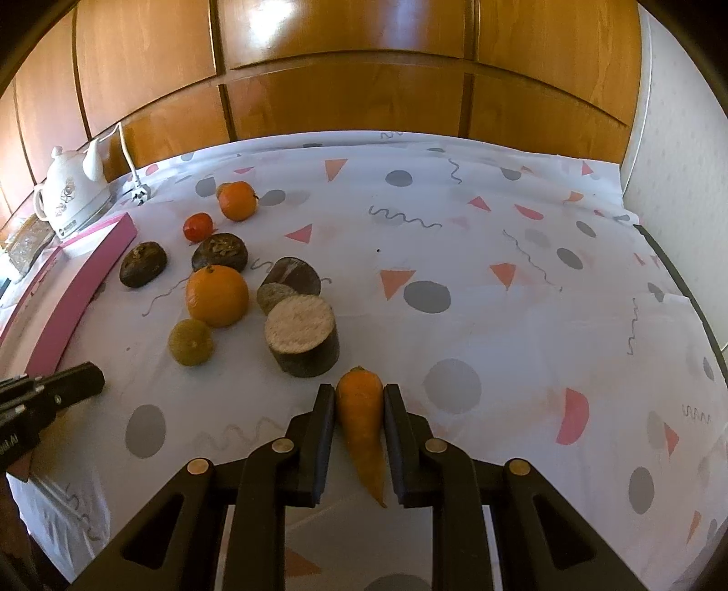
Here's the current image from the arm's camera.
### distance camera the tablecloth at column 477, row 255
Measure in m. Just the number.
0.200

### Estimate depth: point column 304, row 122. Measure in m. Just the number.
0.362

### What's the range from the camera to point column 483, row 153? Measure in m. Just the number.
0.342

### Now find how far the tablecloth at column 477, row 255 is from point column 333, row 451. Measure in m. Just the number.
0.173

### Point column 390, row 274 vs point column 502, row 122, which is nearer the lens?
point column 390, row 274

